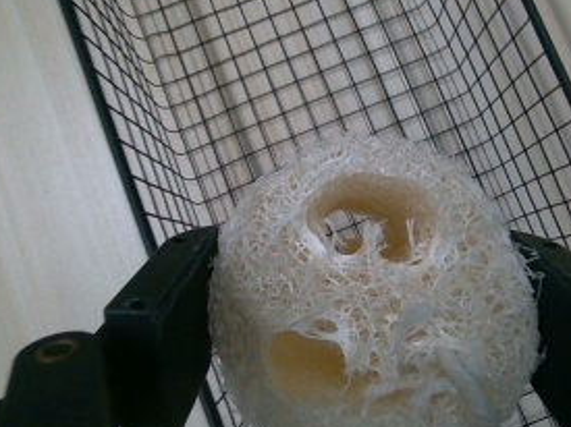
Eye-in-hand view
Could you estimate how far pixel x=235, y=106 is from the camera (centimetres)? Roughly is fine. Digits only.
23
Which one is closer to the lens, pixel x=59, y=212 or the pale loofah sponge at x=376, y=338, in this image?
pale loofah sponge at x=376, y=338
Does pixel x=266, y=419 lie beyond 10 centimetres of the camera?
nope
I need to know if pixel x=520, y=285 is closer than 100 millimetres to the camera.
yep
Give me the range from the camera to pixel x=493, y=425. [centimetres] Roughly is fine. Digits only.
7
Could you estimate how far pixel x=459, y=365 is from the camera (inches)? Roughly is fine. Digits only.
3
